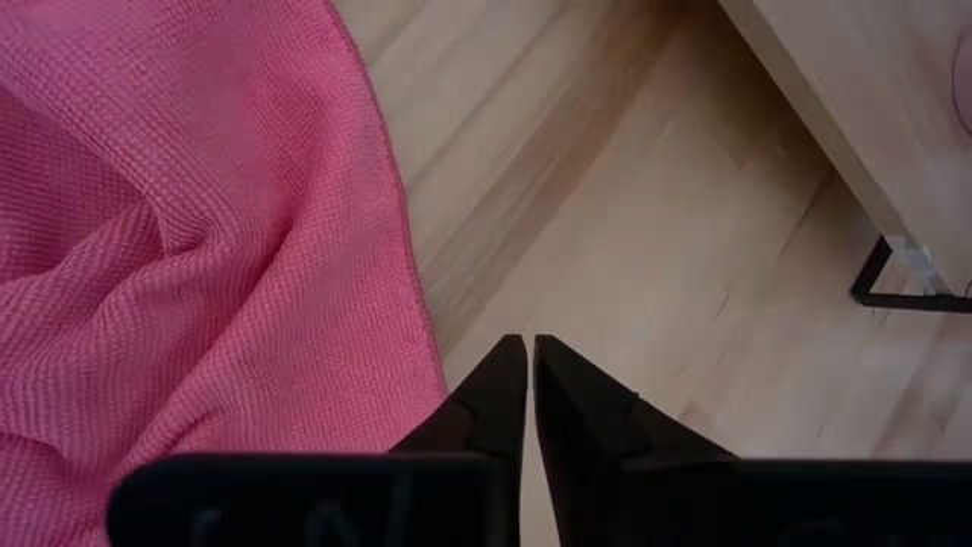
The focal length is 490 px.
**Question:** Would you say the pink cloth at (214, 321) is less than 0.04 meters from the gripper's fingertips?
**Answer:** No

